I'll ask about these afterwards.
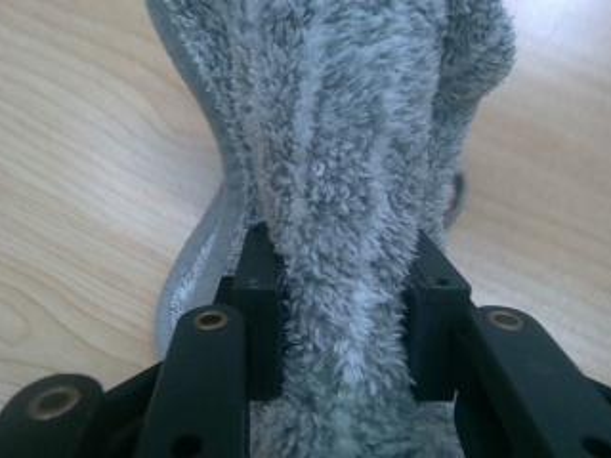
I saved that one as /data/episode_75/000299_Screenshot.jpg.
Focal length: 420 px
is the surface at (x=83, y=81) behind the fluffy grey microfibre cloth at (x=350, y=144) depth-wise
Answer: yes
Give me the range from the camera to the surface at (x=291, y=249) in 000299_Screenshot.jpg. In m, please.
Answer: 0.08 m
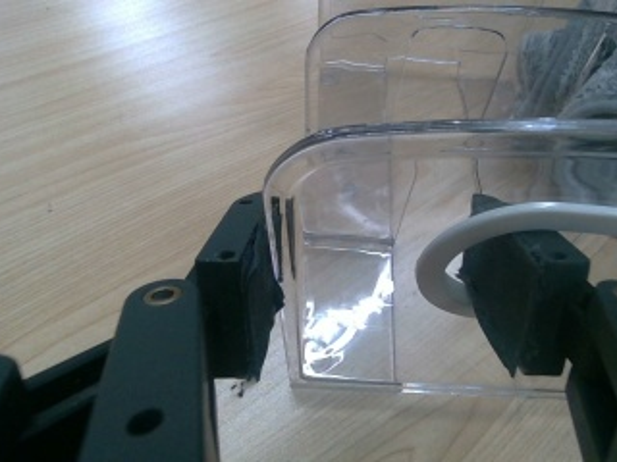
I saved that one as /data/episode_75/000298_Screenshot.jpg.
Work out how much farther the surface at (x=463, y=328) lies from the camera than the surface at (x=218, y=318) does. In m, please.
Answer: 0.11 m
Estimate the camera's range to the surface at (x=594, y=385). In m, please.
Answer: 0.07 m
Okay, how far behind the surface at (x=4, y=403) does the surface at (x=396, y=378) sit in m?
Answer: 0.12 m
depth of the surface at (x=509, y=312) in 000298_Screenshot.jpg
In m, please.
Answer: 0.08 m
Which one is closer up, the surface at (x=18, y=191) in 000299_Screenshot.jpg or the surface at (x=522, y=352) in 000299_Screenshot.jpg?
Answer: the surface at (x=522, y=352) in 000299_Screenshot.jpg
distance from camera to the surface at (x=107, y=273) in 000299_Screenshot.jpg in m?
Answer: 0.15 m
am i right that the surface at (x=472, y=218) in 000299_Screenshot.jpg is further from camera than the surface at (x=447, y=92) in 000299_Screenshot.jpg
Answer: yes
